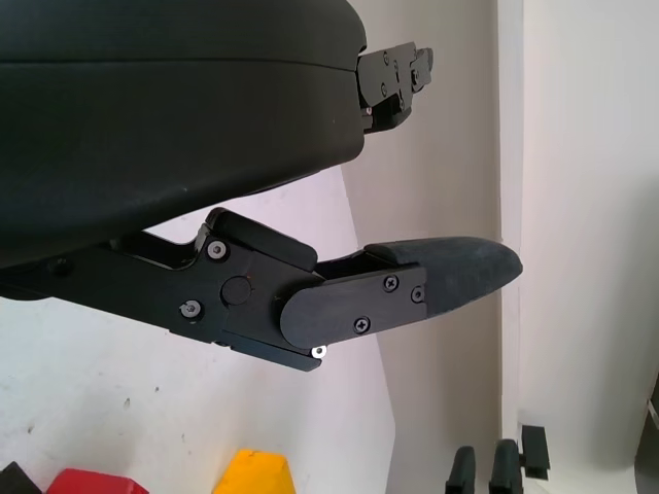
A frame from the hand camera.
What's the distance from my viewpoint to the point at (366, 162)? In inches, please. A rough figure will do. Tell me briefly.

26 inches, roughly.

